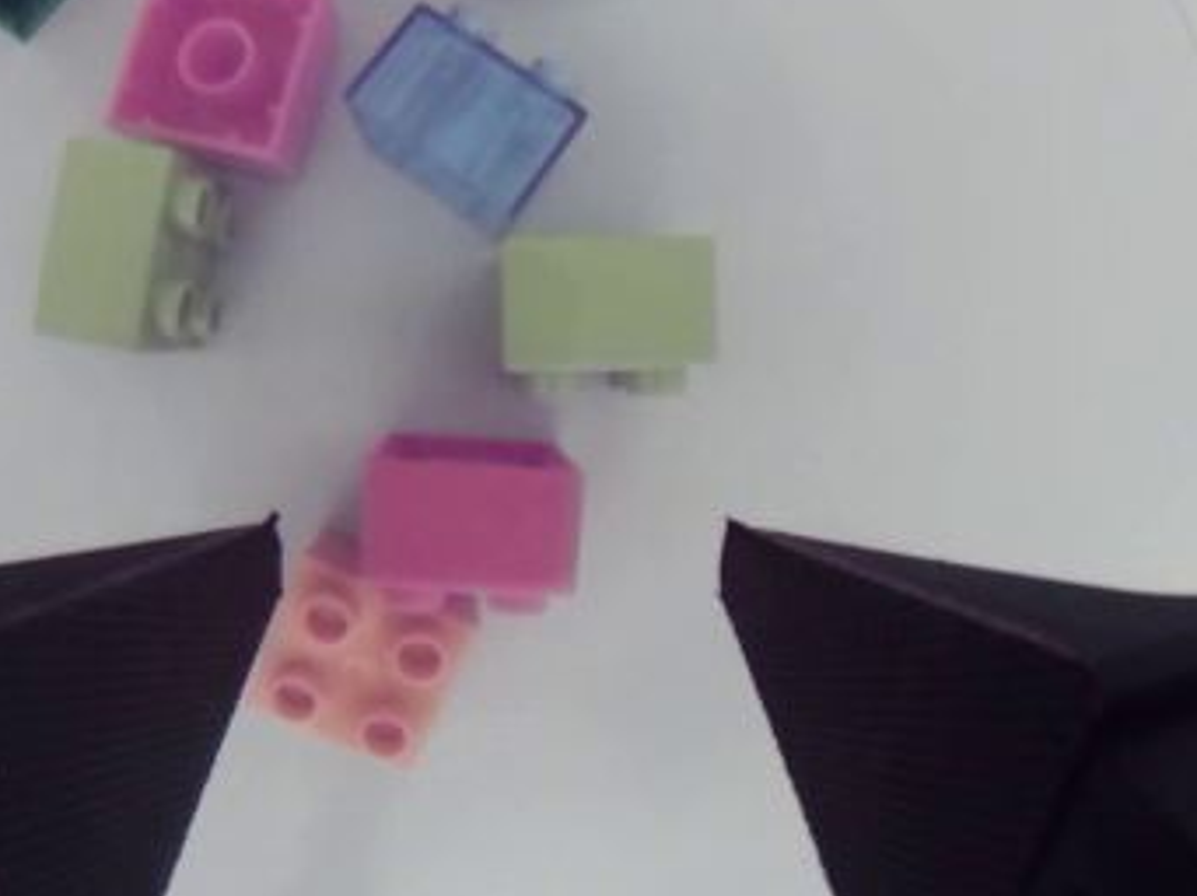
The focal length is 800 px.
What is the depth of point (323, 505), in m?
0.141
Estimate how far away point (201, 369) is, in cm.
14.0
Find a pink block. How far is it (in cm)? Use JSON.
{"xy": [470, 509], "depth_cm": 11.1}
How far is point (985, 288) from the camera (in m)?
0.149
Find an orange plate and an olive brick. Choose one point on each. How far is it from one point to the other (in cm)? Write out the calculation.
Orange plate: pixel (358, 666), depth ≈ 12.2 cm
Olive brick: pixel (607, 306), depth ≈ 11.3 cm
Gap in the image plane ≈ 7.1 cm
Depth gap = 12.2 − 11.3 = 0.9 cm
Total distance = √(gap in the image plane² + depth gap²) = √(7.1² + 0.9²) = 7.2 cm
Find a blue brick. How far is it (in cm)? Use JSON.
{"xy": [467, 117], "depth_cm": 11.4}
